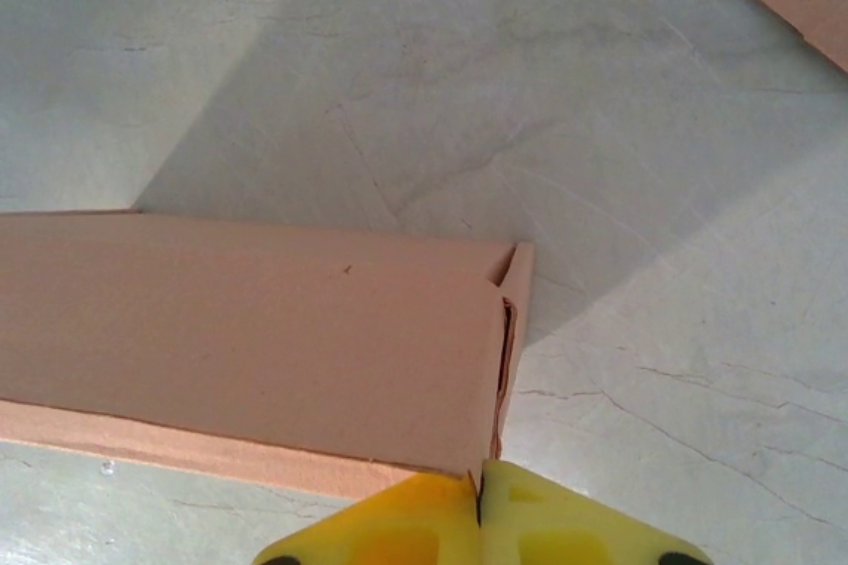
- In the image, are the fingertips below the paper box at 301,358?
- Yes
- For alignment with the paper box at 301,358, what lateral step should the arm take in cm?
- Left 2.7 centimeters
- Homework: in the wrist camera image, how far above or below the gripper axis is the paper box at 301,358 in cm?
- Up 2.1 centimeters
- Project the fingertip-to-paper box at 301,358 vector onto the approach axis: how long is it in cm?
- 0.7 centimeters
